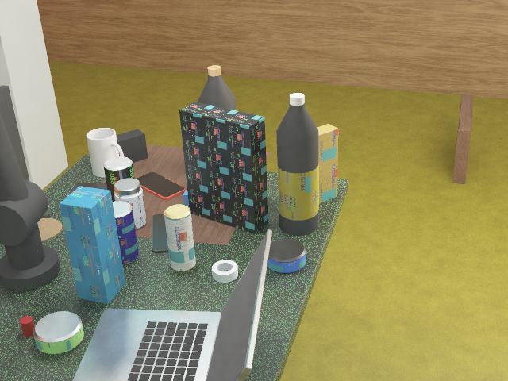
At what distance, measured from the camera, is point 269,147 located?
3422mm

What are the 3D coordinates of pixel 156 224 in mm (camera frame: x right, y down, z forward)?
(-221, 77, 1608)

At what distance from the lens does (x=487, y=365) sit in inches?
81.61

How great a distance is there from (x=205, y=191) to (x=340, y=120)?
7.127 ft

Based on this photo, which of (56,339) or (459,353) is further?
(459,353)

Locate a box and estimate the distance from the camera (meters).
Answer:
(133,144), 1.883 meters

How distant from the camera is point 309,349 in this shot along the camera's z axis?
2165mm

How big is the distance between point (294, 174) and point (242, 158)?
0.377 feet

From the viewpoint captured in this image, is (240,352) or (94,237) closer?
(240,352)

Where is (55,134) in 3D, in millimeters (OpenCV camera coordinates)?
(-896, -252, 3192)

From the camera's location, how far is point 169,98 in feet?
13.267

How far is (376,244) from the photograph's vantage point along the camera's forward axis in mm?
2652

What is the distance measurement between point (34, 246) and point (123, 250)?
0.578ft

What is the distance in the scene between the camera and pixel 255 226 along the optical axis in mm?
1557

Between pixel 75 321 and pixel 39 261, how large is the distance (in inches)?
8.61

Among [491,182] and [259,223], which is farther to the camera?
[491,182]

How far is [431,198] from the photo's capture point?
293.1 centimetres

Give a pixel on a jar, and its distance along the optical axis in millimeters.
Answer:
[132,196], 1562 millimeters

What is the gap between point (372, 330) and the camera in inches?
87.75
